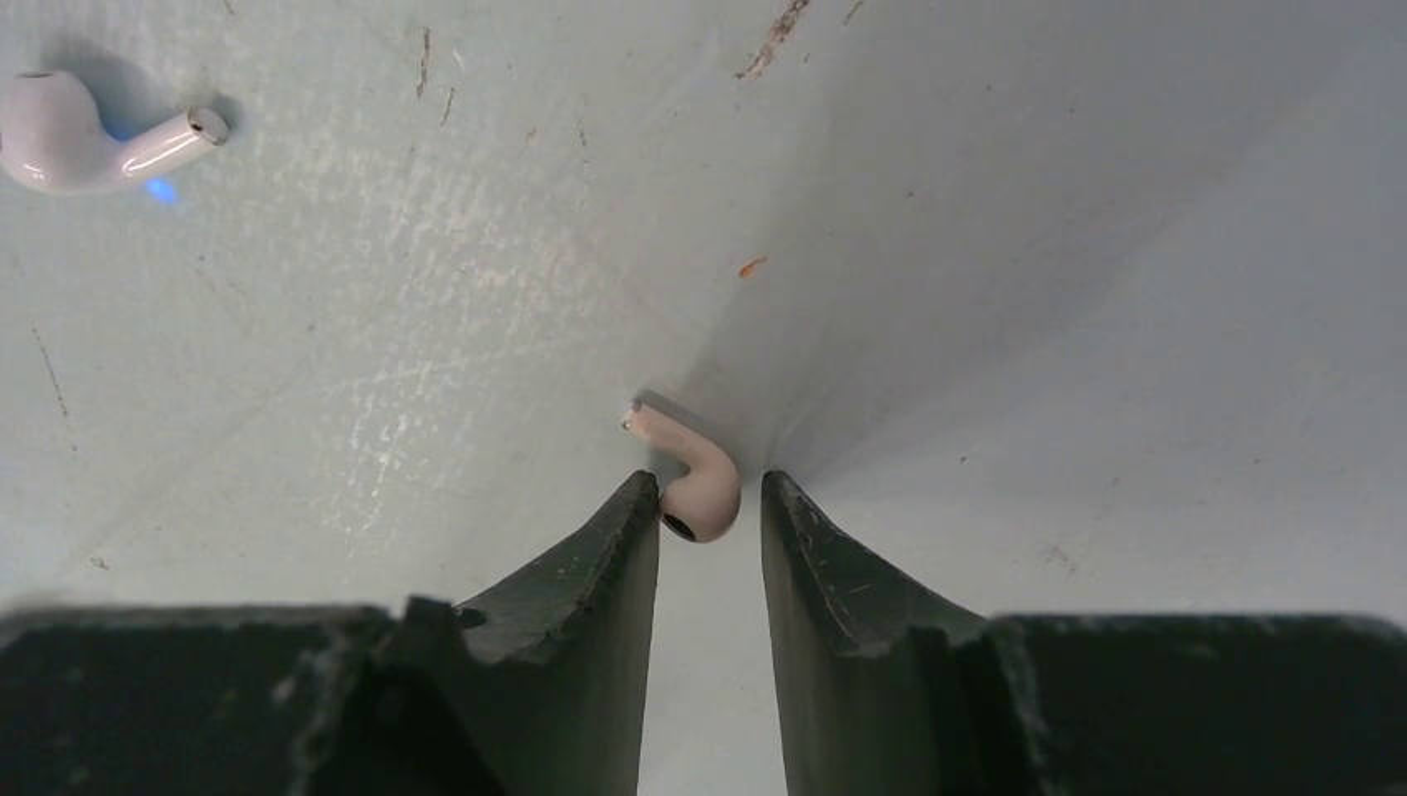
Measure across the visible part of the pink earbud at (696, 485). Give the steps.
Actual span ≈ 2.8 cm
Opposite edges: (668, 417), (718, 538)
Span in pixels = √((718 - 668)² + (538 - 417)²) = 131 px
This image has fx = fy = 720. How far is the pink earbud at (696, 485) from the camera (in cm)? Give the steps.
Distance = focal length · actual span / span in pixels = 720 · 2.8 / 131 = 15.4 cm
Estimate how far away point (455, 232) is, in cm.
12.3
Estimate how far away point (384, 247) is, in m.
0.125
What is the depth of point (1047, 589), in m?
0.164
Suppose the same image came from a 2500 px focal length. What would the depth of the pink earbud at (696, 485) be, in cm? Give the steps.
Distance = focal length · actual span / span in pixels = 2500 · 2.8 / 131 = 53.4 cm
